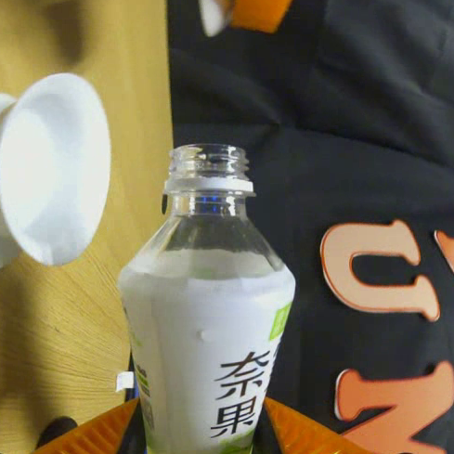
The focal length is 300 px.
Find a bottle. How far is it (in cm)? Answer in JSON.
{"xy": [206, 281], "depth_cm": 7.8}
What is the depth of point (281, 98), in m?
0.69
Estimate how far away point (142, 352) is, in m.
0.09
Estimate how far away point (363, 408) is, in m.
0.45
